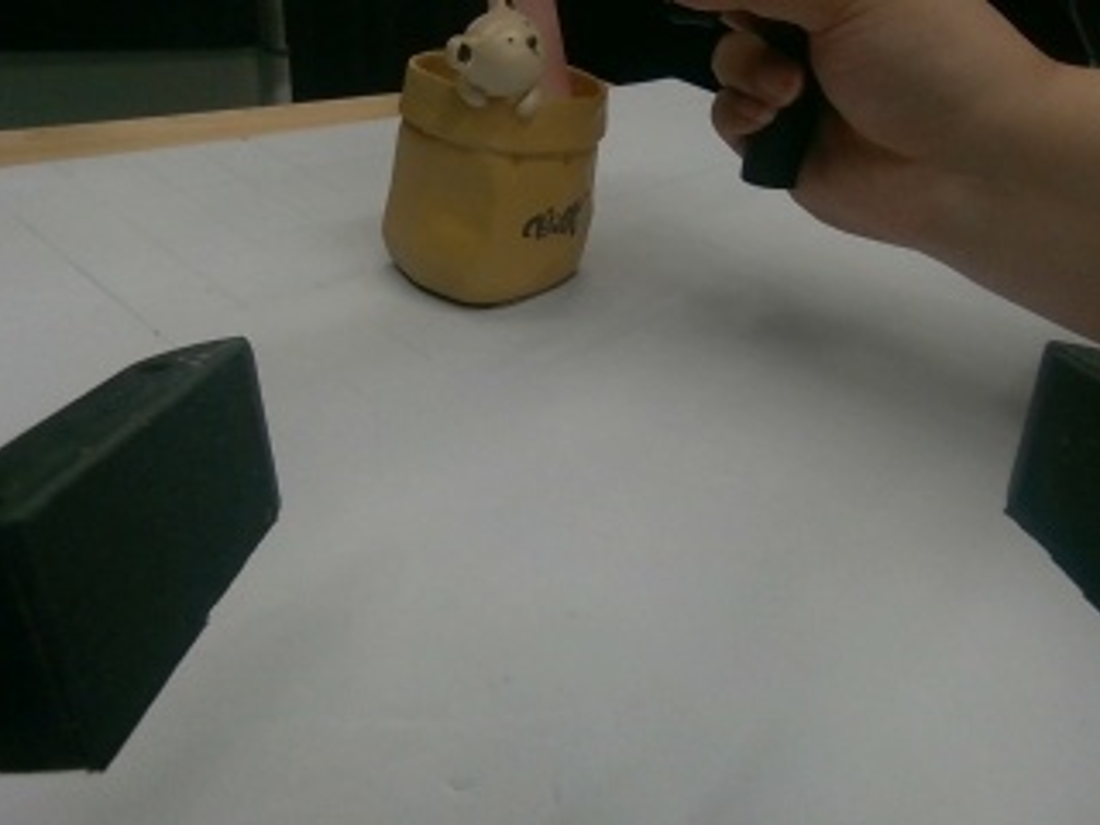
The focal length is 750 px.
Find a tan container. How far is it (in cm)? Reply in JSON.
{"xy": [489, 197], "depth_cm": 26.3}
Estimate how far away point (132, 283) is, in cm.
26.1
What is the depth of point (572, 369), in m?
0.265
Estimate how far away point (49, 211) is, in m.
0.289
